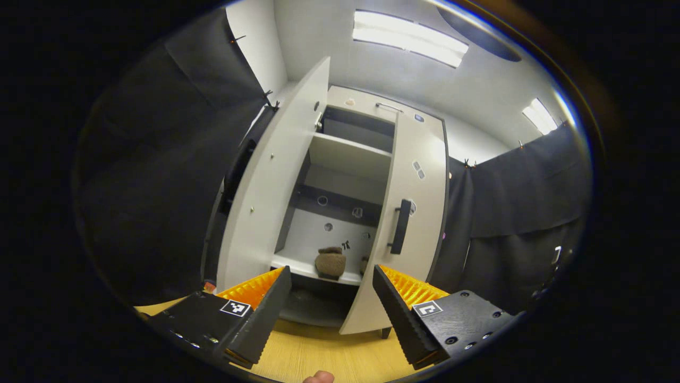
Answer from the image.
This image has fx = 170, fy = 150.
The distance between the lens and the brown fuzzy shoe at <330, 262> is 391 mm.
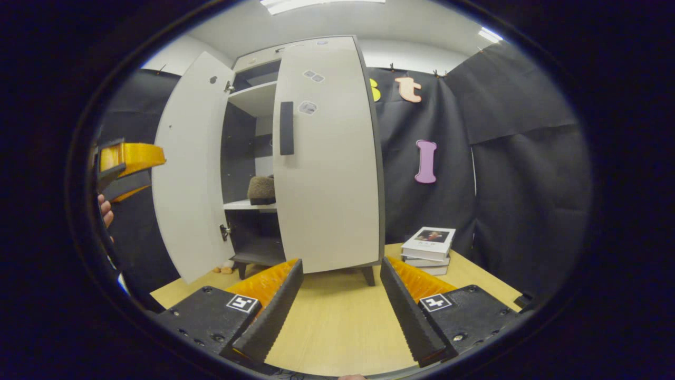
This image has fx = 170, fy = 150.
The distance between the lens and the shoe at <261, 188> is 391 mm.
